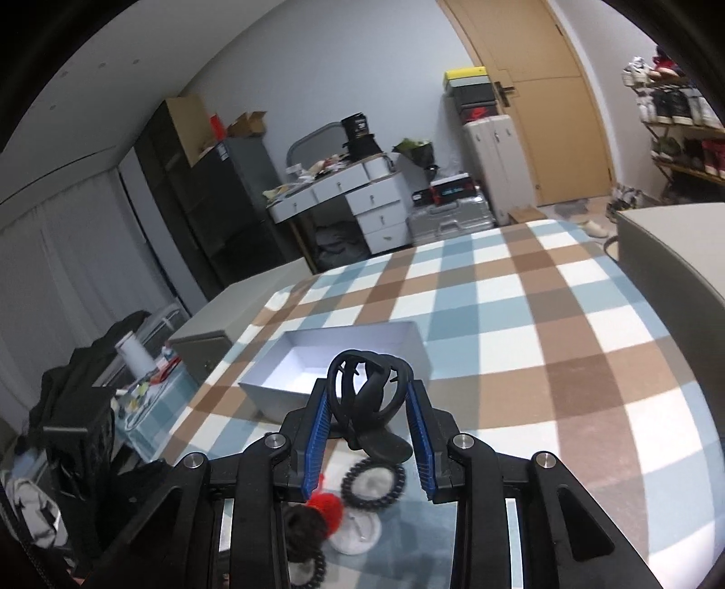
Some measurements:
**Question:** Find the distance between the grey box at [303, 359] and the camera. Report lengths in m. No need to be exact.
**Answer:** 0.36 metres

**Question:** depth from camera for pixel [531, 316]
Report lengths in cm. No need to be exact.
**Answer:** 28 centimetres

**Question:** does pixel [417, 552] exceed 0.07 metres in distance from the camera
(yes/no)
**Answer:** Yes

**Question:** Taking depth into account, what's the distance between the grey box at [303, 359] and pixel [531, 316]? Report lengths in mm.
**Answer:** 289 millimetres

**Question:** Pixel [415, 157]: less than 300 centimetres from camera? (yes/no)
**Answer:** Yes

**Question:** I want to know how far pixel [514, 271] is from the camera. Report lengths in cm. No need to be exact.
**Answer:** 37 centimetres

